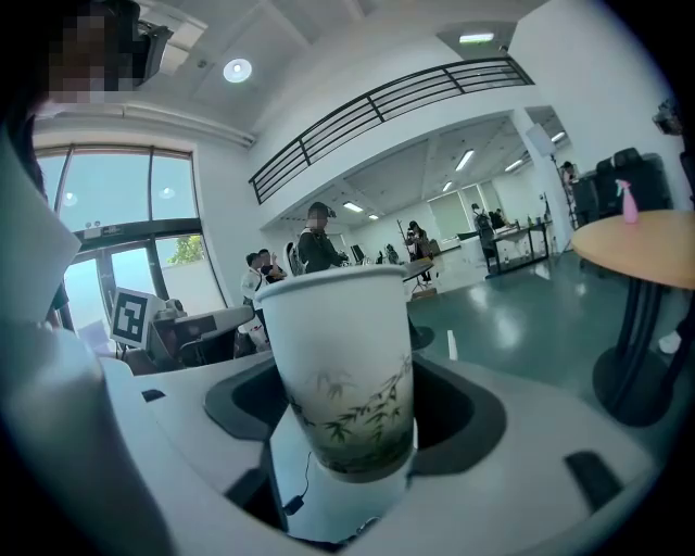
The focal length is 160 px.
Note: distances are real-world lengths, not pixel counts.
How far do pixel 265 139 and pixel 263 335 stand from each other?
8.143ft

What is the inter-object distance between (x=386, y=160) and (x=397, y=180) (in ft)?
2.382

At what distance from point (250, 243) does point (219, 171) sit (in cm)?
105.6

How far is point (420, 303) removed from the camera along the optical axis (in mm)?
1318

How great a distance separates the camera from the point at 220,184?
4.908 feet

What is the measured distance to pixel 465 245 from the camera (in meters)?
2.312

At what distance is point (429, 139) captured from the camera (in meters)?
1.233

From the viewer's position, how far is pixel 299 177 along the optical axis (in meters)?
1.491

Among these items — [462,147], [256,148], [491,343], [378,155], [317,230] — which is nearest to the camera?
[491,343]

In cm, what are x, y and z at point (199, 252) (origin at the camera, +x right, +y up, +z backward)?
(-163.6, 30.6, -138.2)

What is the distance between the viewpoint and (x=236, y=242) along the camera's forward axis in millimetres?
1590

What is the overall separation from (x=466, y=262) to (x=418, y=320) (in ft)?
6.257

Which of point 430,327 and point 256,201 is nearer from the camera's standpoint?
point 430,327

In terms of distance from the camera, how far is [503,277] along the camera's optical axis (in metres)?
1.038

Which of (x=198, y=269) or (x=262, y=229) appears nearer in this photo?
(x=198, y=269)

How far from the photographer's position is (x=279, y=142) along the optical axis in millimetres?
1594

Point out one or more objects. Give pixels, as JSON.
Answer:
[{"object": "upright paper cup", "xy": [338, 365]}]

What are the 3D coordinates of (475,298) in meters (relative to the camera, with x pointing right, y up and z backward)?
(0.870, -0.122, -0.984)
